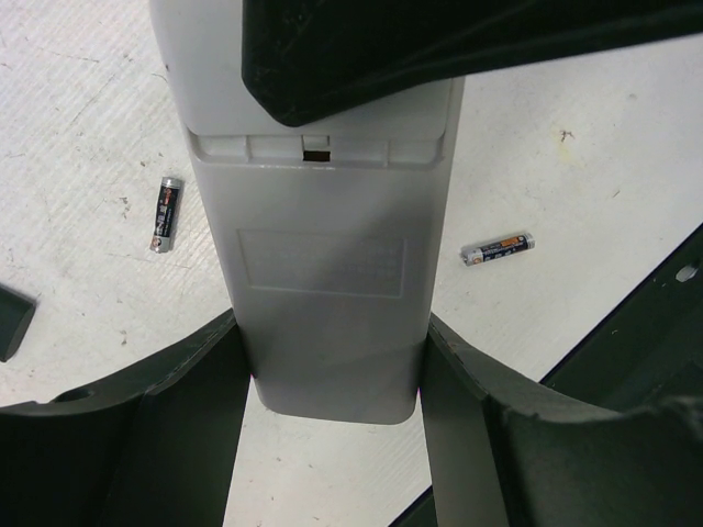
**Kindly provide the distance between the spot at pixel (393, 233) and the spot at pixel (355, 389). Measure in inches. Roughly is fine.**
2

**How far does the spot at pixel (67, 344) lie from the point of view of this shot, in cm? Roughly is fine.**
26

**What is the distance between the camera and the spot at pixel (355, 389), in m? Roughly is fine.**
0.13

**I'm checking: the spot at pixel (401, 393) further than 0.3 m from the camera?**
No

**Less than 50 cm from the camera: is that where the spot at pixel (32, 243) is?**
Yes

